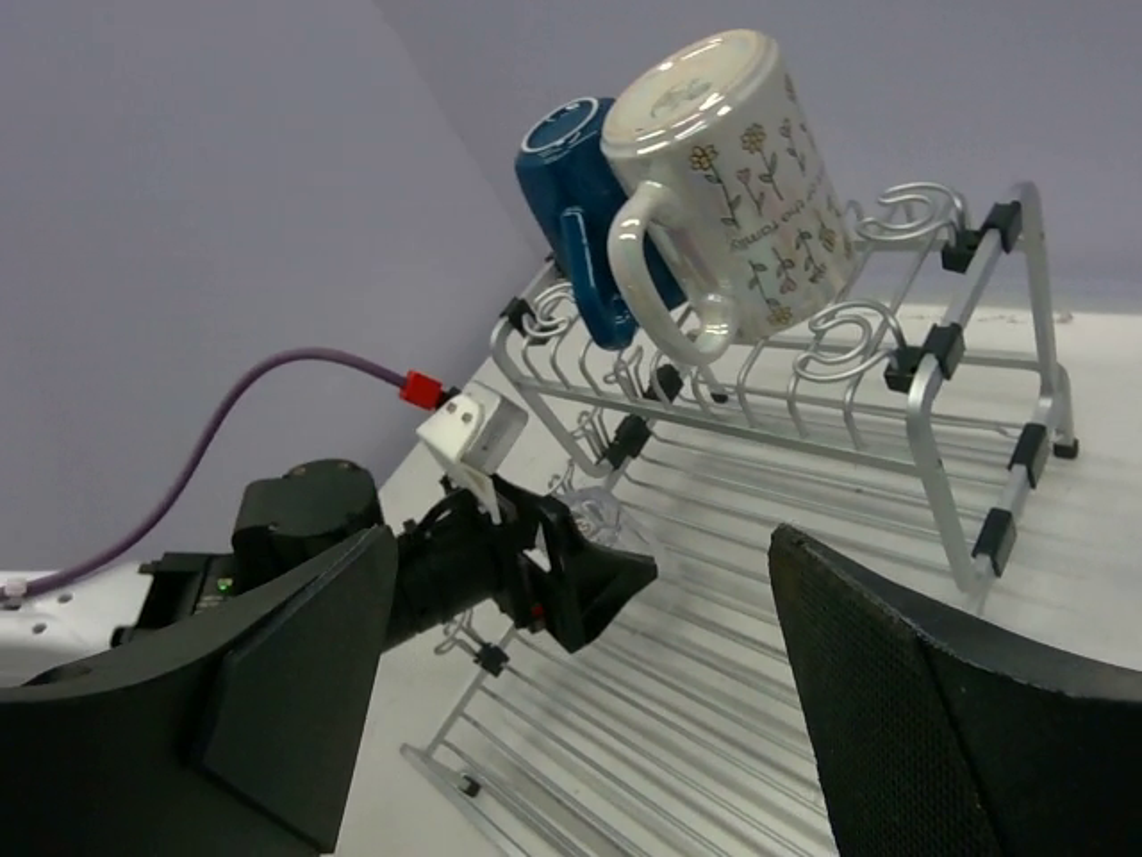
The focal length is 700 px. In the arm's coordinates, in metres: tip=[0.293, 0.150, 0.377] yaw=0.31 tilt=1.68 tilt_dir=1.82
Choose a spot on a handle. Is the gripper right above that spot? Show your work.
Handle: pixel (609, 320)
Going straight down, the gripper lands: below the image
Offset right in the image ≈ -0.033 m
Offset up in the image ≈ 0.216 m
Image right, in the arm's axes = (cos(yaw), sin(yaw)) = (cos(0.31), sin(0.31)) = (0.952, 0.305)
Image up, in the arm's axes = (-sin(yaw), cos(yaw)) = (-0.305, 0.952)
Move = offset right × image right + offset up × image up = -0.033 × (0.952, 0.305) + 0.216 × (-0.305, 0.952) = (-0.097, 0.196) m
Goal = tip + move = (0.293, 0.150) + (-0.097, 0.196) = (0.196, 0.346) m
Length of the move = √((-0.097)² + 0.196²) = 0.219 m
Lined up (within 0.02 m)? 0.219 ≥ 0.02, so no
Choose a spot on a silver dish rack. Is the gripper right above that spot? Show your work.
Silver dish rack: pixel (655, 741)
Going straight down, the gripper lands: below the image
Offset right in the image ≈ -0.139 m
Offset up in the image ≈ 0.119 m
Image right, in the arm's axes = (cos(yaw), sin(yaw)) = (cos(0.31), sin(0.31)) = (0.952, 0.305)
Image up, in the arm's axes = (-sin(yaw), cos(yaw)) = (-0.305, 0.952)
Move = offset right × image right + offset up × image up = -0.139 × (0.952, 0.305) + 0.119 × (-0.305, 0.952) = (-0.169, 0.071) m
Goal = tip + move = (0.293, 0.150) + (-0.169, 0.071) = (0.124, 0.221) m
Length of the move = √((-0.169)² + 0.071²) = 0.183 m
Lined up (within 0.02 m)? 0.183 ≥ 0.02, so no
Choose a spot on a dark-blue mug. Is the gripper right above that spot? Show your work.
Dark-blue mug: pixel (573, 191)
Going straight down, the gripper lands: below the image
Offset right in the image ≈ -0.021 m
Offset up in the image ≈ 0.247 m
Image right, in the arm's axes = (cos(yaw), sin(yaw)) = (cos(0.31), sin(0.31)) = (0.952, 0.305)
Image up, in the arm's axes = (-sin(yaw), cos(yaw)) = (-0.305, 0.952)
Move = offset right × image right + offset up × image up = -0.021 × (0.952, 0.305) + 0.247 × (-0.305, 0.952) = (-0.095, 0.229) m
Goal = tip + move = (0.293, 0.150) + (-0.095, 0.229) = (0.198, 0.379) m
Length of the move = √((-0.095)² + 0.229²) = 0.248 m
Lined up (within 0.02 m)? 0.248 ≥ 0.02, so no
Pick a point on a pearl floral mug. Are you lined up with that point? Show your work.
Pearl floral mug: pixel (711, 152)
Going straight down, the gripper lands: below the image
Offset right in the image ≈ 0.049 m
Offset up in the image ≈ 0.190 m
Image right, in the arm's axes = (cos(yaw), sin(yaw)) = (cos(0.31), sin(0.31)) = (0.952, 0.305)
Image up, in the arm's axes = (-sin(yaw), cos(yaw)) = (-0.305, 0.952)
Move = offset right × image right + offset up × image up = 0.049 × (0.952, 0.305) + 0.190 × (-0.305, 0.952) = (-0.011, 0.196) m
Goal = tip + move = (0.293, 0.150) + (-0.011, 0.196) = (0.282, 0.346) m
Length of the move = √((-0.011)² + 0.196²) = 0.196 m
Lined up (within 0.02 m)? 0.196 ≥ 0.02, so no
